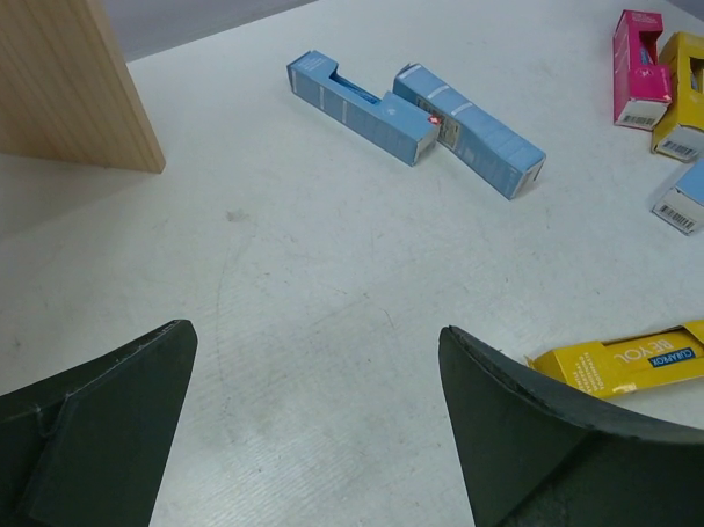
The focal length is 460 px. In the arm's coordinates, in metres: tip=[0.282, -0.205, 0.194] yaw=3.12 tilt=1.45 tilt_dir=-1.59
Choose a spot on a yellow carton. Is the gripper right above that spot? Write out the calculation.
Yellow carton: at (607, 370)
Going straight down, the gripper lands at: (321, 452)
Error right in the picture ≈ 0.187 m
Error up in the picture ≈ 0.047 m
Picture right, in the arm's axes = (cos(yaw), sin(yaw)) = (cos(3.12), sin(3.12)) = (-1.000, 0.022)
Picture up, in the arm's axes = (-sin(yaw), cos(yaw)) = (-0.022, -1.000)
Move = error right × picture right + error up × picture up = 0.187 × (-1.000, 0.022) + 0.047 × (-0.022, -1.000) = (-0.188, -0.043) m
Target = tip + move = (0.282, -0.205) + (-0.188, -0.043) = (0.094, -0.248) m
Length of the move = √((-0.188)² + (-0.043)²) = 0.193 m
Lined up (within 0.02 m)? 0.193 ≥ 0.02, so no
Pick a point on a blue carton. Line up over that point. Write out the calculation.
Blue carton: at (400, 127)
Going straight down, the gripper lands at: (321, 452)
Error right in the picture ≈ 0.064 m
Error up in the picture ≈ 0.270 m
Picture right, in the arm's axes = (cos(yaw), sin(yaw)) = (cos(3.12), sin(3.12)) = (-1.000, 0.022)
Picture up, in the arm's axes = (-sin(yaw), cos(yaw)) = (-0.022, -1.000)
Move = error right × picture right + error up × picture up = 0.064 × (-1.000, 0.022) + 0.270 × (-0.022, -1.000) = (-0.070, -0.269) m
Target = tip + move = (0.282, -0.205) + (-0.070, -0.269) = (0.212, -0.474) m
Length of the move = √((-0.070)² + (-0.269)²) = 0.278 m
Lined up to begin with (within 0.02 m)? 0.278 ≥ 0.02, so no
